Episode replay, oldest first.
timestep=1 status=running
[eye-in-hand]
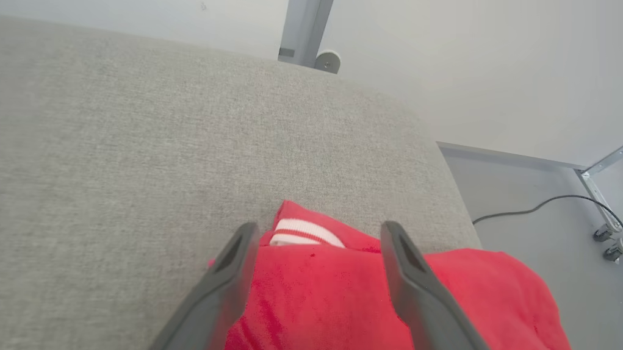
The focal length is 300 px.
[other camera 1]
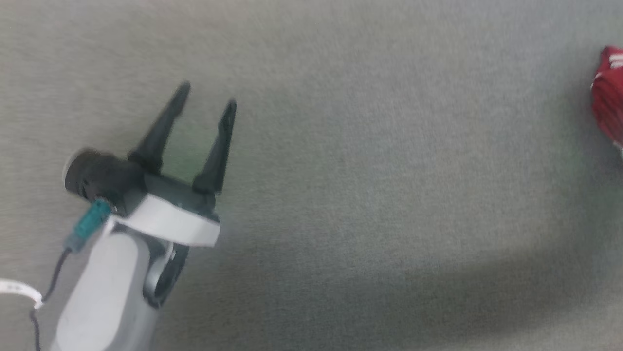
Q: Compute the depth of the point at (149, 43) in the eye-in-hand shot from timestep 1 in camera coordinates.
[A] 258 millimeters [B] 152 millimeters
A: A
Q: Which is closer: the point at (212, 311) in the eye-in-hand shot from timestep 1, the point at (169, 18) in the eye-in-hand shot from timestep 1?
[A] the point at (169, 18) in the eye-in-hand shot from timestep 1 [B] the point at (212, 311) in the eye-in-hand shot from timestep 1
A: B
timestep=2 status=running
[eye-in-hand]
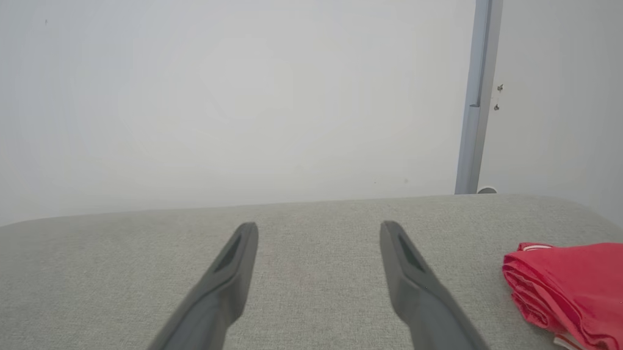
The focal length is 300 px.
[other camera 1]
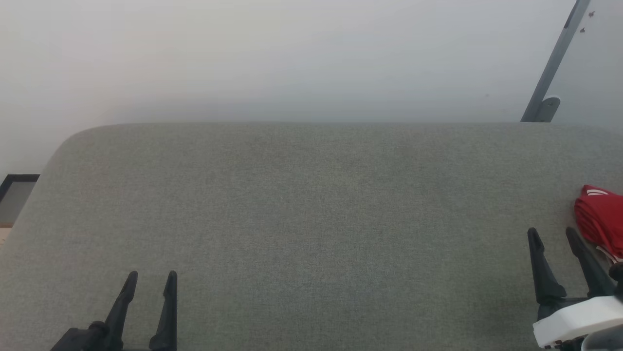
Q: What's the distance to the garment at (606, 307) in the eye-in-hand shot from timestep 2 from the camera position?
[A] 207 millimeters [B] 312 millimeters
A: A
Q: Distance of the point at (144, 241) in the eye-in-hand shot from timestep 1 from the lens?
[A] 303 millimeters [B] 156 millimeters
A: B
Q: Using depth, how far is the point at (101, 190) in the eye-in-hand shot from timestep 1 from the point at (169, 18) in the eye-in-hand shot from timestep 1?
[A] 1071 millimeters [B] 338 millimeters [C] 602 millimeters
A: B
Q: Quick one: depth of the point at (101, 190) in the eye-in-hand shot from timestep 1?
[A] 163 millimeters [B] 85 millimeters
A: A
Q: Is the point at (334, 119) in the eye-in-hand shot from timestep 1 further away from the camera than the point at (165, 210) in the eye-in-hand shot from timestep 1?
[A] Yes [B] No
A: A
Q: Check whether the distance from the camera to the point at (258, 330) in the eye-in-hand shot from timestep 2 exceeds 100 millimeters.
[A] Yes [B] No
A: A
